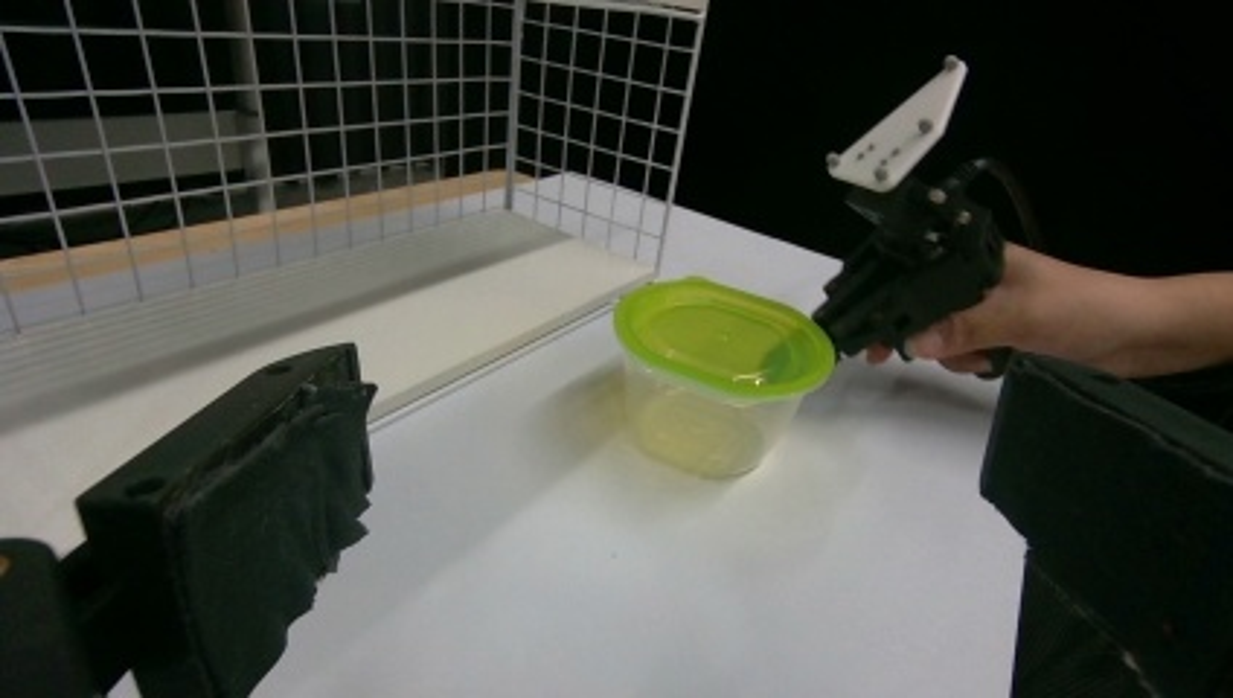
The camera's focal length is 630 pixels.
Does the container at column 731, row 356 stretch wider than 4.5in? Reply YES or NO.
NO
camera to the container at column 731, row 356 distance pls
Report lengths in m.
The depth is 0.328m.
